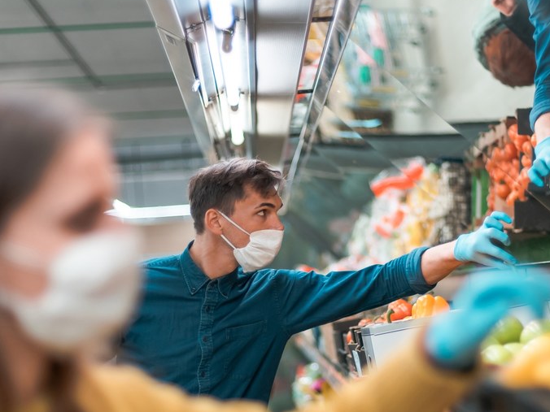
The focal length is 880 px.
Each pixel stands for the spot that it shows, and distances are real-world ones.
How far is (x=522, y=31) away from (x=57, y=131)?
162 centimetres

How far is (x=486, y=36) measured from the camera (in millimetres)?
2522

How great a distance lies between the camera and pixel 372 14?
2796mm

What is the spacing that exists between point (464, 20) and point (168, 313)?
51.2 inches

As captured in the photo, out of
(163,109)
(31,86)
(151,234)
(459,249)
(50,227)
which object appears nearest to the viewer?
(50,227)

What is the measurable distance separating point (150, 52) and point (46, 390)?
818cm

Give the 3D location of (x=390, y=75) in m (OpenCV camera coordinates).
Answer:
(0.44, -0.50, 3.35)

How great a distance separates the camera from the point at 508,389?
46.3 inches

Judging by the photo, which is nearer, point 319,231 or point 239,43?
point 239,43

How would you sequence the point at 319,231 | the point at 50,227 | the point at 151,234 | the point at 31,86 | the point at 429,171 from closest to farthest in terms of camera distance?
1. the point at 50,227
2. the point at 31,86
3. the point at 429,171
4. the point at 319,231
5. the point at 151,234

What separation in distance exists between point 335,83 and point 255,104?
67cm

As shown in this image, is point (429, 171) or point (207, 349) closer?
point (207, 349)

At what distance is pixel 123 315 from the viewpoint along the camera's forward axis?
3.61ft

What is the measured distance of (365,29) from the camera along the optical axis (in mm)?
2960

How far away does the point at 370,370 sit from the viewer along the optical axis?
2.80m

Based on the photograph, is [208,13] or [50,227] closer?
[50,227]

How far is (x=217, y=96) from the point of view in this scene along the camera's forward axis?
4.02 metres

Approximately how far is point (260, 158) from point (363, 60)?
2534mm

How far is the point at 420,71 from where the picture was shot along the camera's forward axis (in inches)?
123

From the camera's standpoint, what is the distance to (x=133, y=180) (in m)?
16.9

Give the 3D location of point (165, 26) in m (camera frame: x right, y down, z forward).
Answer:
(-0.34, -0.57, 2.82)

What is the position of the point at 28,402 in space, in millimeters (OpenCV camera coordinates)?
(-308, 246, 1128)

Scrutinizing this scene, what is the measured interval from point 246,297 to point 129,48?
21.1 feet
